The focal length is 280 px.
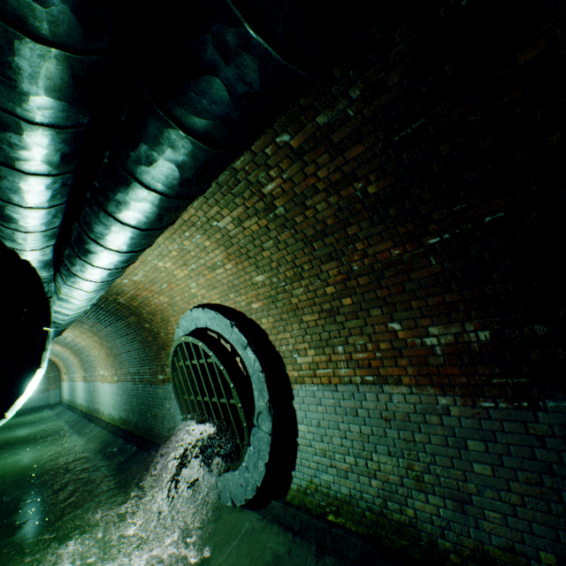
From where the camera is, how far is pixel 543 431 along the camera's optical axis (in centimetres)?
215

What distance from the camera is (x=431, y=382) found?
8.98ft

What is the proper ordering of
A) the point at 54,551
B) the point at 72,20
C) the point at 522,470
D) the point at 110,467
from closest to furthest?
the point at 72,20 → the point at 522,470 → the point at 54,551 → the point at 110,467

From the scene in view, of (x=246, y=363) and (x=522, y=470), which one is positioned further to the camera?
(x=246, y=363)

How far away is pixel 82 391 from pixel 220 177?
19.7 m

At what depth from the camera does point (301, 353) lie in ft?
13.0

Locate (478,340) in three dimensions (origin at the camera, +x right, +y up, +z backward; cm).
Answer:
(170, -50, -245)

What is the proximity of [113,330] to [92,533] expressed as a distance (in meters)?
5.67

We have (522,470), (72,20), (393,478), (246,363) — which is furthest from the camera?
(246,363)

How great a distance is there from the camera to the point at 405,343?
2906mm

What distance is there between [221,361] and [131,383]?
7261mm

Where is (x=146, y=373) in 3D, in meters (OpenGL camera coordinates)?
(-4.20, -2.79, -8.70)

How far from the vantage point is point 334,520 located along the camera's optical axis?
3.53 metres

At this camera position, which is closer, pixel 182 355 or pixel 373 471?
pixel 373 471

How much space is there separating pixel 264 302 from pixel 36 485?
30.8 ft

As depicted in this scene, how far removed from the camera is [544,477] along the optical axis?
84.6 inches

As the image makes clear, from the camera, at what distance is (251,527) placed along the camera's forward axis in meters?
4.17

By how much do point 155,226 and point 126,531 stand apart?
5942 millimetres

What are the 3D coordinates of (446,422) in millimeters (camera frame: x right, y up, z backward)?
(1524, -1301, -2643)

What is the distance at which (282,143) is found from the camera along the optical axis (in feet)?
8.23

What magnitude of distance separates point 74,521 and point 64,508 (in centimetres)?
99

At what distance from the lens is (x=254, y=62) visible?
3.10 feet

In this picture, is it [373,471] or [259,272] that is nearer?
[373,471]
